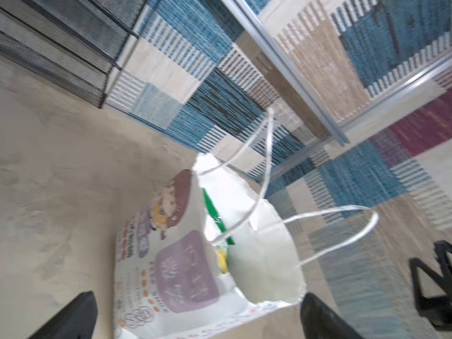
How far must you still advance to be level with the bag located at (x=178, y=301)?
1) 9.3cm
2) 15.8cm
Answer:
1)
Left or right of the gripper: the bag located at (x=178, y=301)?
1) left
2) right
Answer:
1)
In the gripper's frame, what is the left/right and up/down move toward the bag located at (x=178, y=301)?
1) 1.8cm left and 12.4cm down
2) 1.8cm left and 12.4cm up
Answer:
1)
